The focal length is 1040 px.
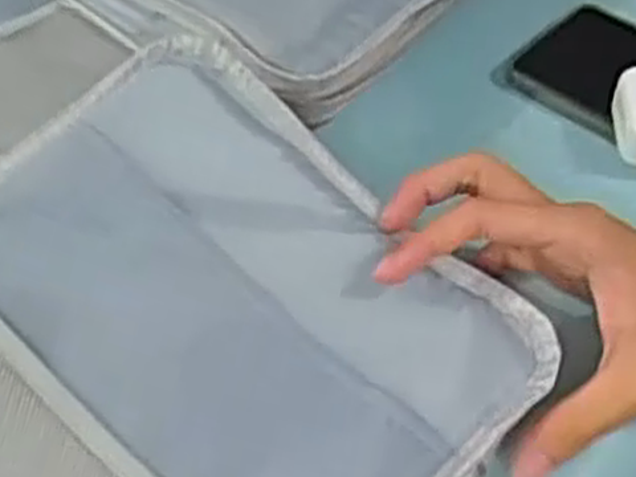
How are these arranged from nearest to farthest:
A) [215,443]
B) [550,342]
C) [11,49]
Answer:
[215,443], [550,342], [11,49]

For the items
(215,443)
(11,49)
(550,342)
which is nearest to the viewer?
(215,443)

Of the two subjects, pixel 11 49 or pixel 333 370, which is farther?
pixel 11 49

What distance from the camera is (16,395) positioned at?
383 millimetres

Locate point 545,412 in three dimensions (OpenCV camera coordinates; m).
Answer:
(0.088, 0.068, 0.415)

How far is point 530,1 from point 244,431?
1.048ft

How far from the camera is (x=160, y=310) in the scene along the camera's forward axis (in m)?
0.411

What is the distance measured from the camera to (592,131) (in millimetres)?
556

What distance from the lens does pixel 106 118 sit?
1.464 ft

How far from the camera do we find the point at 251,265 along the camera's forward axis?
42.9 centimetres

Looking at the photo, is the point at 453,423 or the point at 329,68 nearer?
the point at 453,423

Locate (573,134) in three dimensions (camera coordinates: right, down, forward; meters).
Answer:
(0.133, -0.055, 0.557)

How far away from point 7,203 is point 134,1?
6.32 inches

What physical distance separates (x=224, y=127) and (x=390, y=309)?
11.0 centimetres

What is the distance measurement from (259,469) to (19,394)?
0.095 metres

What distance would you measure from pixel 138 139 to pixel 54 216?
51 millimetres

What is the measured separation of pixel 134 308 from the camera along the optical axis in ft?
1.340

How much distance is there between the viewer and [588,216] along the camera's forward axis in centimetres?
42.8

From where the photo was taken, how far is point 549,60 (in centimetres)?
57.5

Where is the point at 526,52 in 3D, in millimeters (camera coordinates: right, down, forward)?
(114, -103, 584)

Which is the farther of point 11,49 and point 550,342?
point 11,49

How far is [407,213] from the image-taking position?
1.521ft

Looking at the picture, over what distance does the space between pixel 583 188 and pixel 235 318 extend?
219 mm
